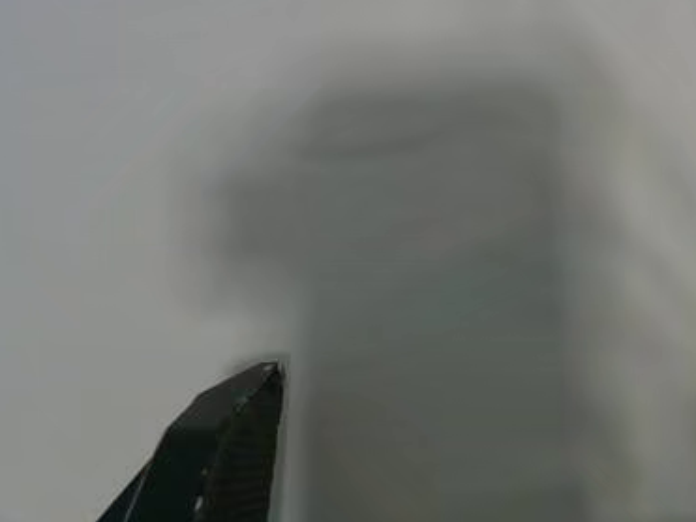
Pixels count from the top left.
I'd like the distance from the camera to the spot at (610,329). Reply in plain English. The spot at (610,329) sits 0.110 meters from the camera.
Measure the spot at (501,89) to the spot at (363,83), straight line. Reply in plain English. Straight-line distance, the spot at (501,89) to the spot at (363,83): 0.023 meters.
Where along the depth axis is the spot at (501,89), counting from the camera? Reply in plain English. The spot at (501,89) has a depth from the camera of 0.119 meters.
what depth is the spot at (199,226) at
Reply in plain English. The distance between the lens and the spot at (199,226) is 0.129 meters.
